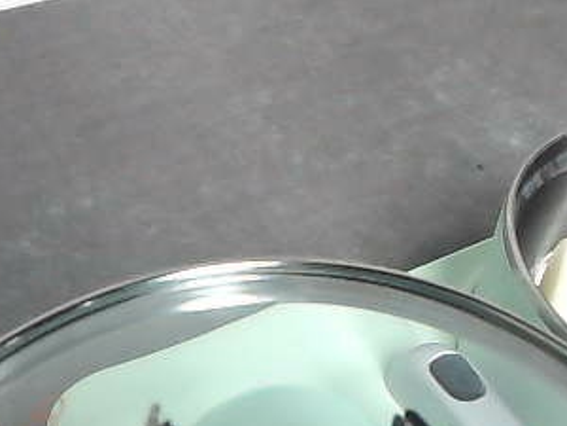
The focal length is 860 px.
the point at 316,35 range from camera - 65.2 cm
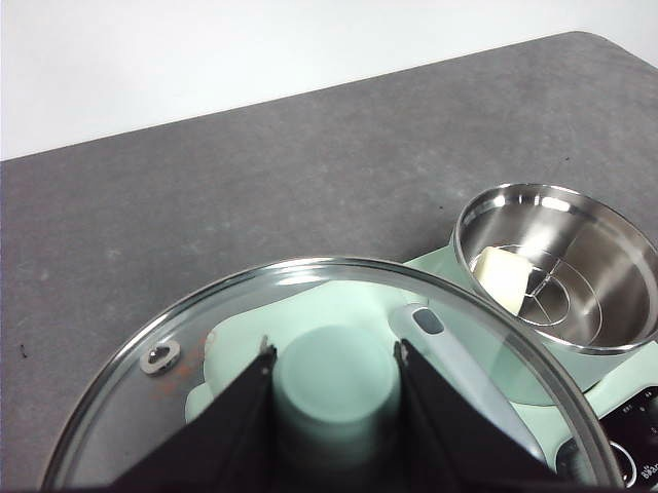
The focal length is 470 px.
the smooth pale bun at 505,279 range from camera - 35.1 cm
